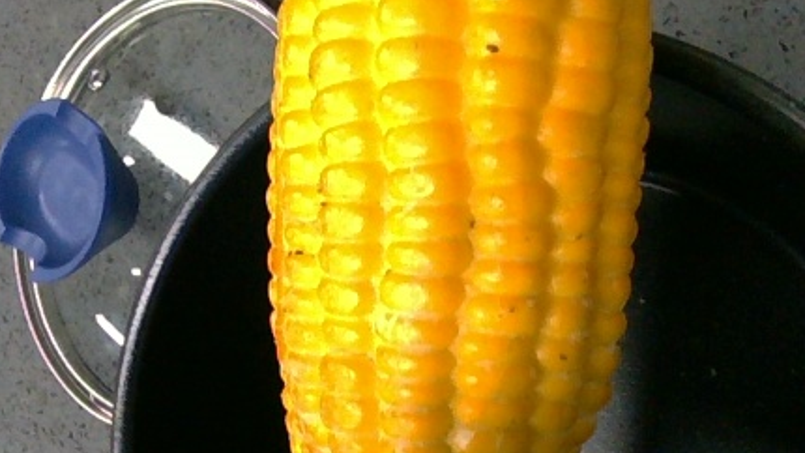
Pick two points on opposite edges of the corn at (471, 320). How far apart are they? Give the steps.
Physical size ≈ 4.3 cm
Opposite edges: (274, 310), (622, 328)
Size in pixels = √((622 − 274)² + (328 − 310)²) = 348 px
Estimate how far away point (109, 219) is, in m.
0.232
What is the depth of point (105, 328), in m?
0.307
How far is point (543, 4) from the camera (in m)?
0.079
